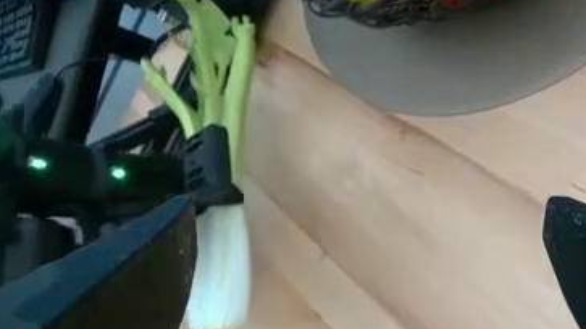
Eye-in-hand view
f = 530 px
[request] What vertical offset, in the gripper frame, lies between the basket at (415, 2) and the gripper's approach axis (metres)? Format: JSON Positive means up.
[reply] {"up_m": 0.012}
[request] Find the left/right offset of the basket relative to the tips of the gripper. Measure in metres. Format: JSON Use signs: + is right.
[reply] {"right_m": 0.045}
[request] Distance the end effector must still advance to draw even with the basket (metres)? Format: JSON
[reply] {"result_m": 0.254}
